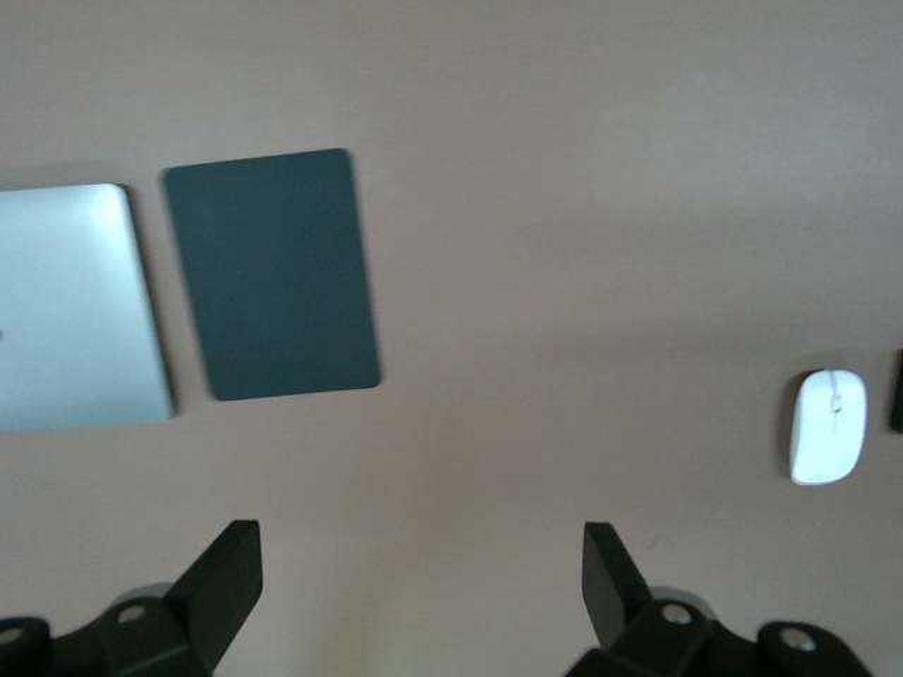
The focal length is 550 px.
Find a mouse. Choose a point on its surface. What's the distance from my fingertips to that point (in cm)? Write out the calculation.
Where the fingertips would meet: pixel (421, 551), depth: about 16.4 cm
Mouse: pixel (828, 426), depth: about 48.6 cm
Forward = object depth - fingertip depth = 48.6 - 16.4 = 32.2 cm
Right of the fingertips: about 34.5 cm
Down from the fingertips: about 1.1 cm
Distance = sqrt(forward^2 + right^2 + down^2) = sqrt(32.2^2 + 34.5^2 + 1.1^2) = 47.2 cm
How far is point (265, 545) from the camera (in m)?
0.55
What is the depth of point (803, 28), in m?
0.42
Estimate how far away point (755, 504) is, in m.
0.54
